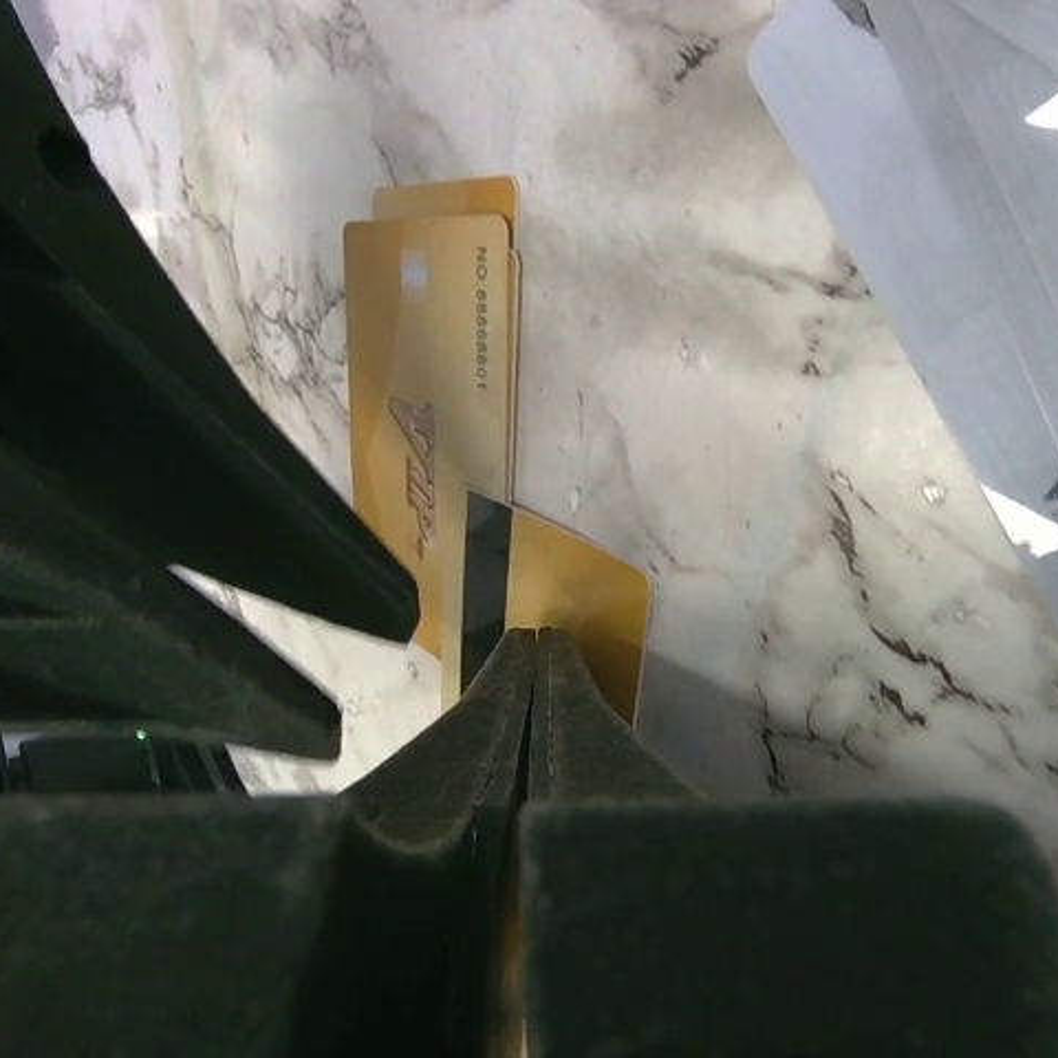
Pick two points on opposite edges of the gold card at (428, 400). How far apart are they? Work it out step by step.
Actual span ≈ 9.0 cm
Edge pixels: (425, 216), (434, 651)
Span in pixels = sqrt((434 - 425)^2 + (651 - 216)^2) = 435 px
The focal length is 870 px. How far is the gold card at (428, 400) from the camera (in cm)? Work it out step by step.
Depth = focal length * actual span / span in pixels = 870 * 9.0 / 435 = 18.0 cm
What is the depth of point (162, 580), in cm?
10.9
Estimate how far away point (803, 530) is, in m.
0.109
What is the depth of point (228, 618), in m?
0.114
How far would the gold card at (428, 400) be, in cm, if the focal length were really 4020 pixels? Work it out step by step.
Depth = focal length * actual span / span in pixels = 4020 * 9.0 / 435 = 83.2 cm
